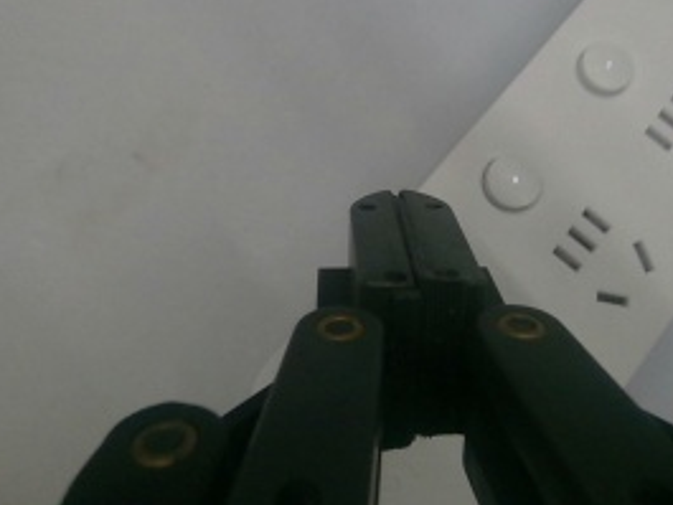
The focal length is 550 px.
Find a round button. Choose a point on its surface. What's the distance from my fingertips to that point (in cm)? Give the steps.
Where the fingertips would meet: at (378, 234), depth ≈ 11.2 cm
Round button: at (509, 183), depth ≈ 13.7 cm
Forward = object depth - fingertip depth = 13.7 - 11.2 = 2.5 cm
Right of the fingertips ≈ 3.4 cm
Down from the fingertips ≈ -1.1 cm
Distance = √(forward² + right² + down²) = √(2.5² + 3.4² + (-1.1)²) = 4.4 cm
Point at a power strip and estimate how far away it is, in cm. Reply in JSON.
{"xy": [671, 140], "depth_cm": 14.3}
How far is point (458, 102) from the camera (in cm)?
17.8
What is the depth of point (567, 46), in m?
0.149
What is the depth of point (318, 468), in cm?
5.0
